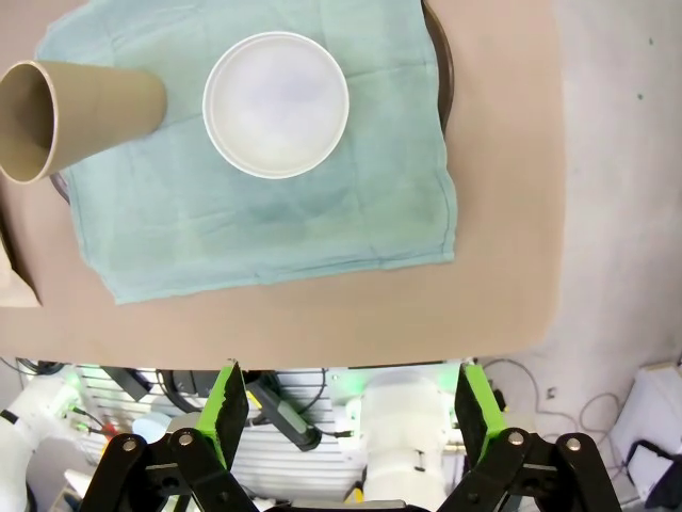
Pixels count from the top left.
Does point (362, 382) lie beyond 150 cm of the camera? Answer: No.
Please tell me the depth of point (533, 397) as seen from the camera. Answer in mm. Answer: Roughly 1550 mm.
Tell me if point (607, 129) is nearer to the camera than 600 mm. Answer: No.
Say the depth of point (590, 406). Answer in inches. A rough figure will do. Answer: Roughly 61 in.
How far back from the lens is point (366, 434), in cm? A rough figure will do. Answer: Roughly 54 cm.
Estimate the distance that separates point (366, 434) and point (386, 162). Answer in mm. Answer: Roughly 404 mm.
